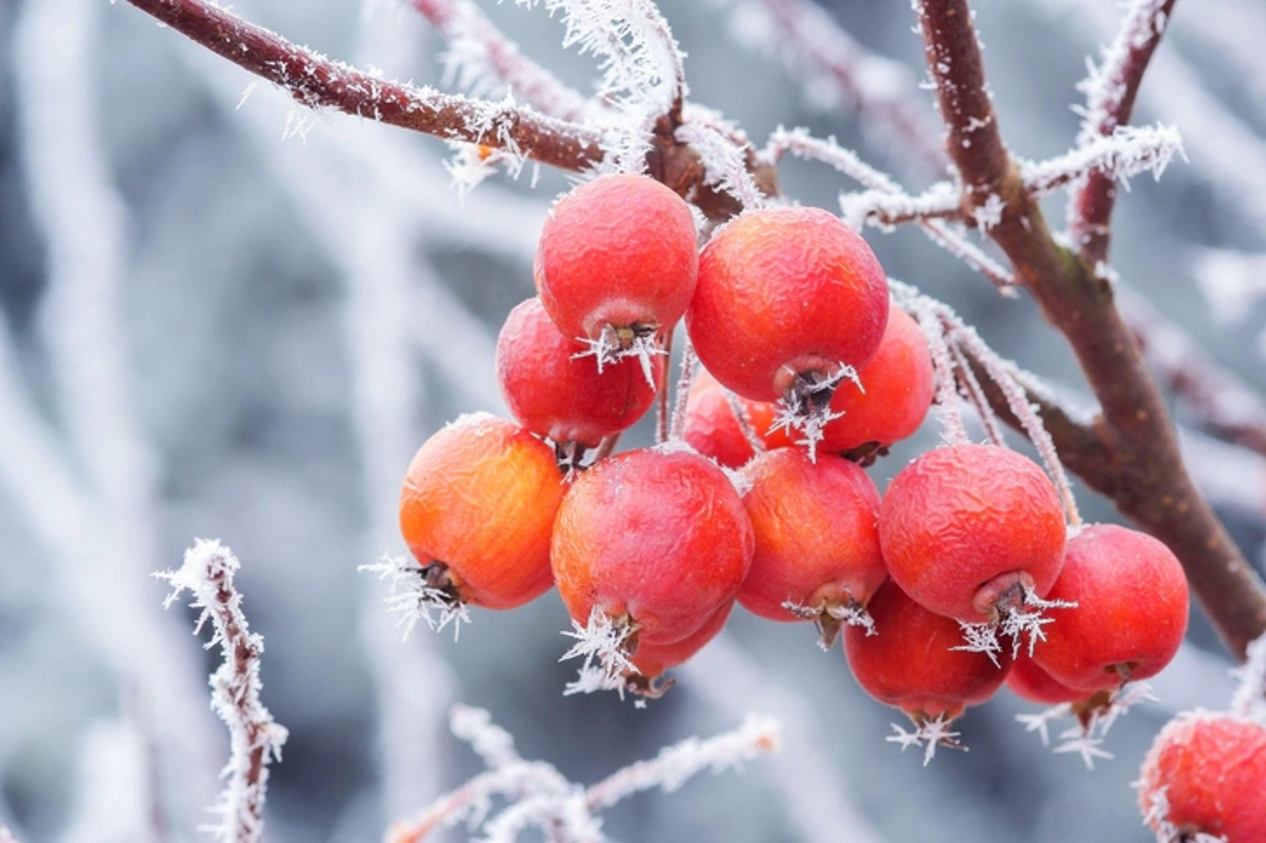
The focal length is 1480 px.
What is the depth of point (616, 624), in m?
0.175
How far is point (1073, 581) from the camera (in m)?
0.187
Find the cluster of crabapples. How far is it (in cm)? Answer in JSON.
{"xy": [769, 475], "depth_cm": 18.7}
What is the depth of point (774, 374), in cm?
17.2
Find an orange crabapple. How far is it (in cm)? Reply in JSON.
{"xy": [651, 544], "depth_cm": 17.3}
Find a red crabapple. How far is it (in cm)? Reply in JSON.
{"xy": [788, 308], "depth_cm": 16.8}
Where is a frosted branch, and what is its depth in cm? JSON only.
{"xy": [886, 185], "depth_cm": 21.7}
